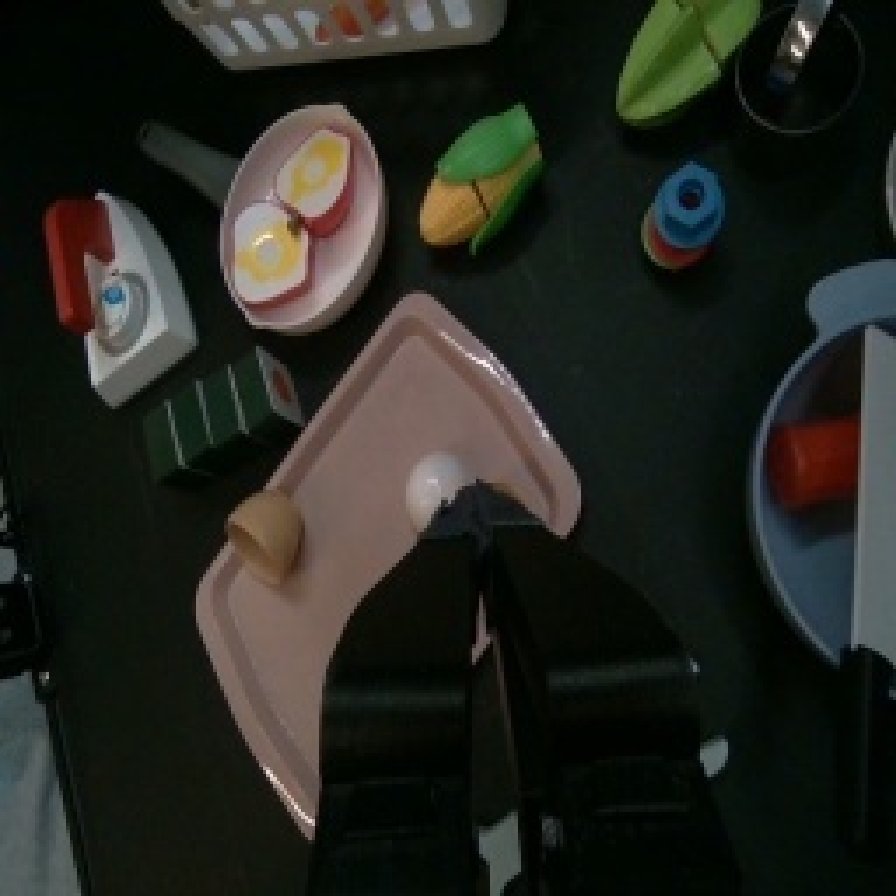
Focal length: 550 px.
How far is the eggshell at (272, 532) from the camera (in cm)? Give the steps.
True size ~ 4.3 cm
Endpoints: (244, 561), (296, 509)
Apparent size = sqrt((296 - 244)**2 + (561 - 509)**2) = 74 px
Distance from the camera = focal length * true size / apparent size = 550 * 4.3 / 74 = 32.0 cm
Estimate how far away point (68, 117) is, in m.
0.506
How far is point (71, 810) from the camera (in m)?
0.372
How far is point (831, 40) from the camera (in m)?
0.288
